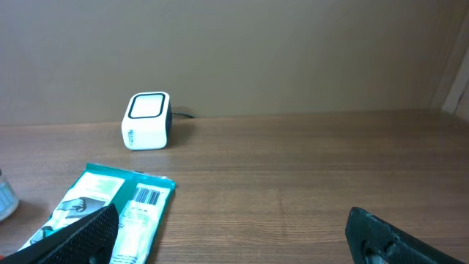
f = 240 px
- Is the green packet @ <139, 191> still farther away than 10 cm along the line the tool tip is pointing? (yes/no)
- yes
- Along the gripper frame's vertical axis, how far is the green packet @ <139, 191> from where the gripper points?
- Shift 0.151 m down.
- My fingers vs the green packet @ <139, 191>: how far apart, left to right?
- About 0.136 m to the left.
